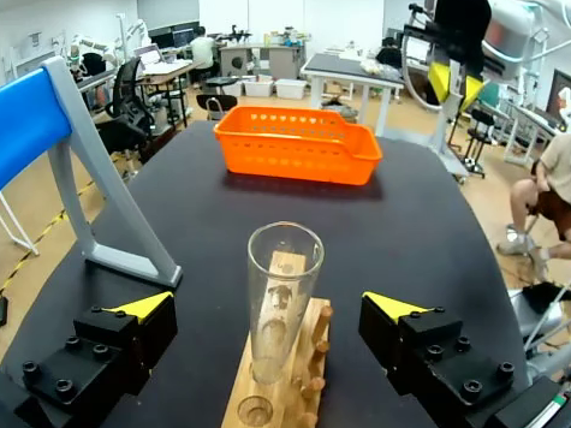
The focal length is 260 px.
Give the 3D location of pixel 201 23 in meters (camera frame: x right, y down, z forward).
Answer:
(-1.676, -3.965, 4.002)

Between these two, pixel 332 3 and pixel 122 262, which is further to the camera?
pixel 332 3

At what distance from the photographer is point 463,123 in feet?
11.117

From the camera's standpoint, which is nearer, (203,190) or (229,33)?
(203,190)

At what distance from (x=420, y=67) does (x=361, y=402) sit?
5.071 meters

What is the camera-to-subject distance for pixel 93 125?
6.46 inches

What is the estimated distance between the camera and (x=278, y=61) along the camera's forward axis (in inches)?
125.59

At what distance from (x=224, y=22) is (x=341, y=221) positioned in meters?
5.439

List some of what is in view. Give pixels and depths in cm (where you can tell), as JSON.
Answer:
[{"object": "test tube", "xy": [284, 286]}, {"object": "wooden rack", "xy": [284, 412], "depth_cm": 16.9}]

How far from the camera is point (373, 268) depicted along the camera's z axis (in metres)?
0.317

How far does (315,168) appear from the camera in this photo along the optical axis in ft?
1.434

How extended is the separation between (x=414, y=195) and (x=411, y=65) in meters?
4.670

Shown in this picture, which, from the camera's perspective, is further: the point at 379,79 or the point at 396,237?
the point at 379,79

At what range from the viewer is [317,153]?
16.15 inches

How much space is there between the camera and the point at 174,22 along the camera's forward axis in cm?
406.0

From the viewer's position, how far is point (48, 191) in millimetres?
1615

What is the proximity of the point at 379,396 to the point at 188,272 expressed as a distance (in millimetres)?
263

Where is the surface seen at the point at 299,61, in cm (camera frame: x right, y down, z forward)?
(26.9, -240.6, 354.1)
